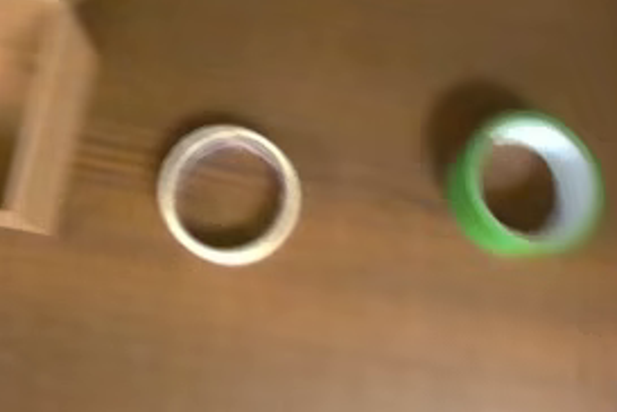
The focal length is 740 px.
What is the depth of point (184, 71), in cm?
54.2
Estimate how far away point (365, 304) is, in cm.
50.3
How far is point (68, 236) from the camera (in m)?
0.50
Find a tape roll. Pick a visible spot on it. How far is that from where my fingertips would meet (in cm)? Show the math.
Where the fingertips would meet: at (267, 367), depth ~ 9.5 cm
Tape roll: at (534, 132), depth ~ 50.3 cm
Forward = object depth - fingertip depth = 50.3 - 9.5 = 40.8 cm
Right of the fingertips ~ 18.2 cm
Down from the fingertips ~ -1.1 cm
Straight-line distance = sqrt(forward**2 + right**2 + down**2) = sqrt(40.8**2 + 18.2**2 + (-1.1)**2) = 44.7 cm
